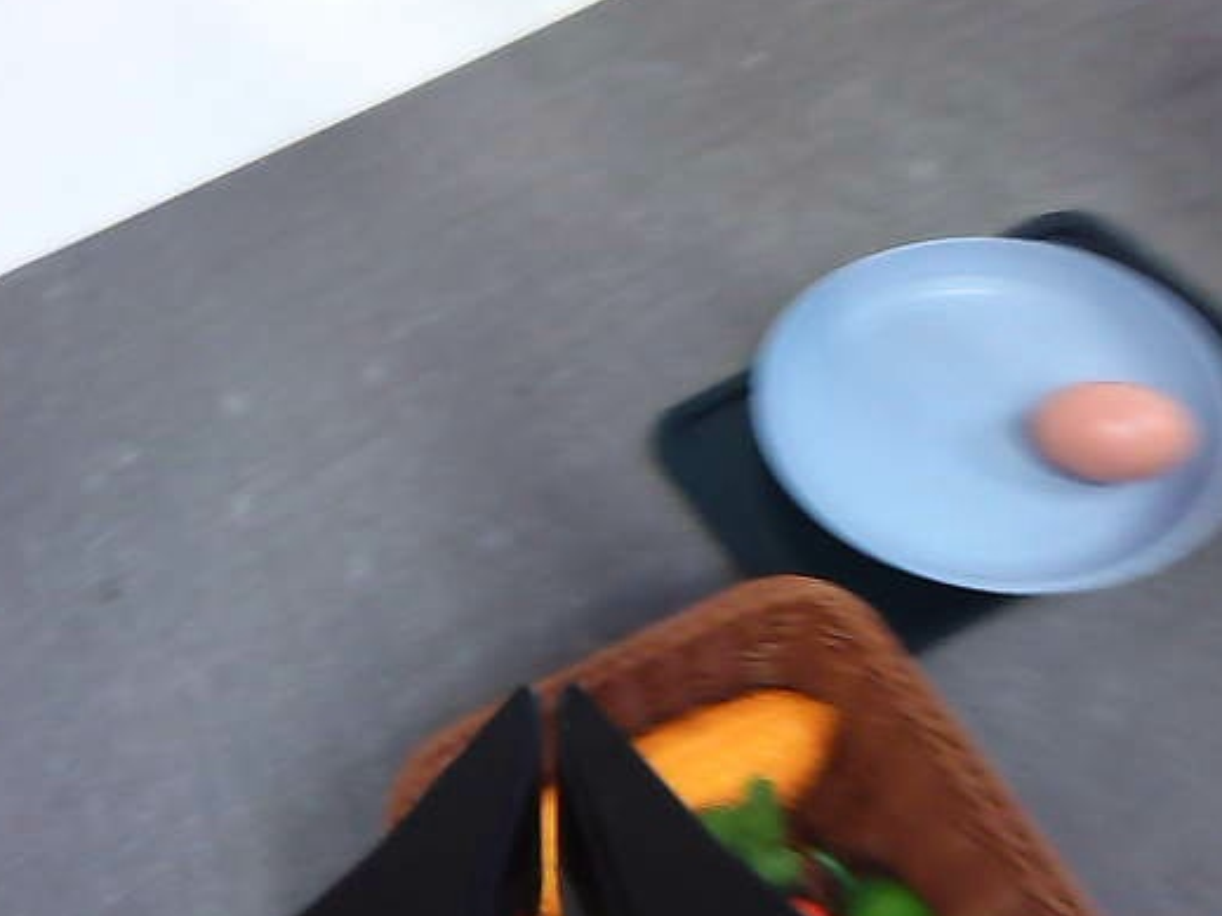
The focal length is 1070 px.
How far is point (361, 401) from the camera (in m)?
0.60
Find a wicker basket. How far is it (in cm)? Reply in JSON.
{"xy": [886, 705], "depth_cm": 39.5}
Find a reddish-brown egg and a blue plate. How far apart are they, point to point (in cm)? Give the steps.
Reddish-brown egg: pixel (1112, 432), depth ~ 46.5 cm
Blue plate: pixel (910, 399), depth ~ 53.5 cm
Difference across the image ~ 6.7 cm
Depth difference = 53.5 - 46.5 = 7.0 cm
Total distance = sqrt(difference across the image**2 + depth difference**2) = sqrt(6.7**2 + 7.0**2) = 9.7 cm
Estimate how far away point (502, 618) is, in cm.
50.7
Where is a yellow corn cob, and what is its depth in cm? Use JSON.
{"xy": [733, 745], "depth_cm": 39.5}
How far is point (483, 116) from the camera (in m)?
0.74
